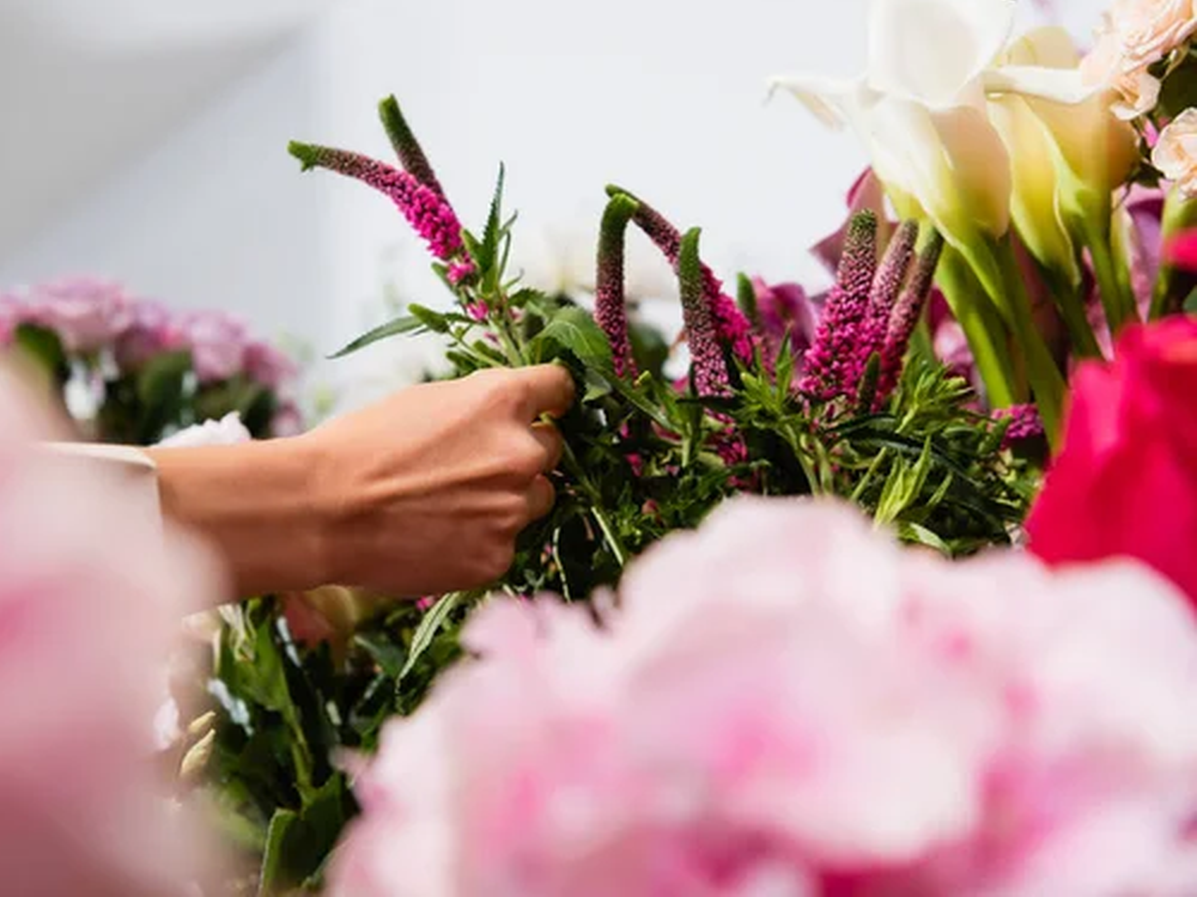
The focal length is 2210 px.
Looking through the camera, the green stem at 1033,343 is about 963mm away.
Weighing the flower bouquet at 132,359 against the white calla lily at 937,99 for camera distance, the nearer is the white calla lily.
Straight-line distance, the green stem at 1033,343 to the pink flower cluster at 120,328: 850mm.
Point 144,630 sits 525mm from the camera.
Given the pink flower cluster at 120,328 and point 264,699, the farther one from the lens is the pink flower cluster at 120,328.
